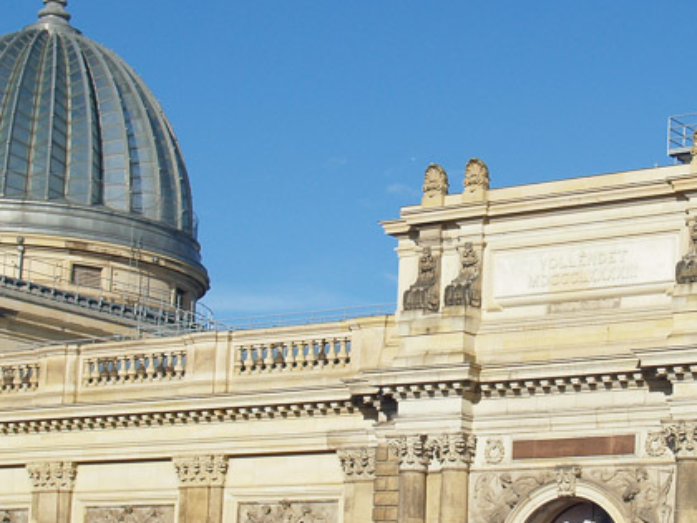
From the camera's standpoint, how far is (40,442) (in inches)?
2171

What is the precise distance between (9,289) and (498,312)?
23.3 metres

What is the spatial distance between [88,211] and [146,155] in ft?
13.0

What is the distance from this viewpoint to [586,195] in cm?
4388

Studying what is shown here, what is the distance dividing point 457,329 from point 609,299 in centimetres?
357

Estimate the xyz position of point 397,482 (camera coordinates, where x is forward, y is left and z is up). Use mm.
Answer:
(46274, -1109, -5029)

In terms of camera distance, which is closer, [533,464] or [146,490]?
[533,464]

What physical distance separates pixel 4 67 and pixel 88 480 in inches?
929

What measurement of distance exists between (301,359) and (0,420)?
9768mm

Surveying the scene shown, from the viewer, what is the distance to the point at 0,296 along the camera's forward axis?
62.1 metres

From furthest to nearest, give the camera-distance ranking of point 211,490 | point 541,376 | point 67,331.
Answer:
point 67,331, point 211,490, point 541,376

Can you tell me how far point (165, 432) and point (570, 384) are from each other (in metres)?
13.3

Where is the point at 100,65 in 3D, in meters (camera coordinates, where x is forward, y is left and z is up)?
(74.89, 8.93, 7.05)

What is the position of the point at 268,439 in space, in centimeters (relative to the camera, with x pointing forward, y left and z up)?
(5025, 198, -438)

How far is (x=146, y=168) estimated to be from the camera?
72.9 meters

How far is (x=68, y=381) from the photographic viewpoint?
5487 cm

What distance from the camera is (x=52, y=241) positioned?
69289mm

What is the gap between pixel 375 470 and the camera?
4719cm

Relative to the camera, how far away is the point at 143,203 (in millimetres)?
72496

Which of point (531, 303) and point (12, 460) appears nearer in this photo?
point (531, 303)

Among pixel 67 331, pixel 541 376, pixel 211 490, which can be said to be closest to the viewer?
pixel 541 376

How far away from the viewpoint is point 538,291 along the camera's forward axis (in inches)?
1763
